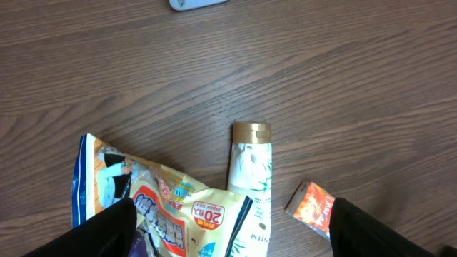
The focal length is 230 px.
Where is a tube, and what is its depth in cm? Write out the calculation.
Pixel: (250, 175)
Edge pixels: (228, 189), (270, 190)
Apparent size = √((270 − 228)² + (190 − 189)²) = 42 px
Real size ≈ 5.4 cm
Depth = focal length × real size ÷ apparent size = 230 × 5.4 ÷ 42 = 29.6 cm
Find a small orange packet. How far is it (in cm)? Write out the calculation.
Pixel: (310, 205)
Edge pixels: (306, 224), (326, 192)
Apparent size = √((326 − 306)² + (224 − 192)²) = 38 px
Real size ≈ 5.0 cm
Depth = focal length × real size ÷ apparent size = 230 × 5.0 ÷ 38 = 30.3 cm
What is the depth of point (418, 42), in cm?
36.1
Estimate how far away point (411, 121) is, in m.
0.36
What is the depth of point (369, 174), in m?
0.35
